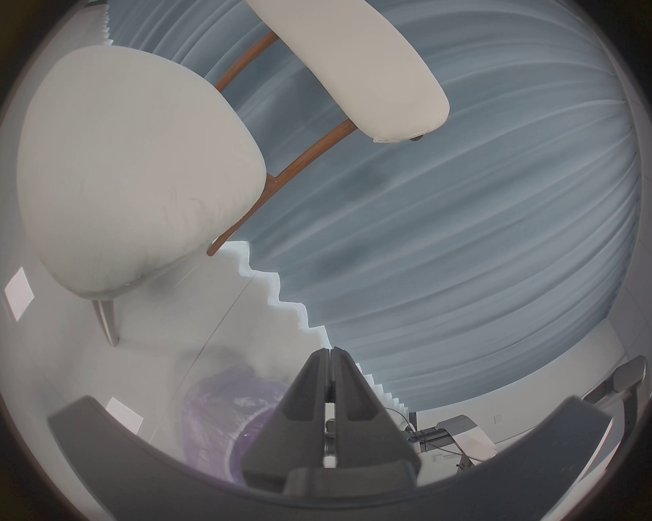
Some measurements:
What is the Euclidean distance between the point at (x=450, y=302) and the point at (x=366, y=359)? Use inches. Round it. 22 in
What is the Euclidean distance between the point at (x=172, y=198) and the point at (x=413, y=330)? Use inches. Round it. 35 in
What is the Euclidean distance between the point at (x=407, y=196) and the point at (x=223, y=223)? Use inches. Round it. 19 in
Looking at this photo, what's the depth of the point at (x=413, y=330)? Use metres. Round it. 0.73 m
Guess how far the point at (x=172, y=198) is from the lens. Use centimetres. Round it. 12 cm
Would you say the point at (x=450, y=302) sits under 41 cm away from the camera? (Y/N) N
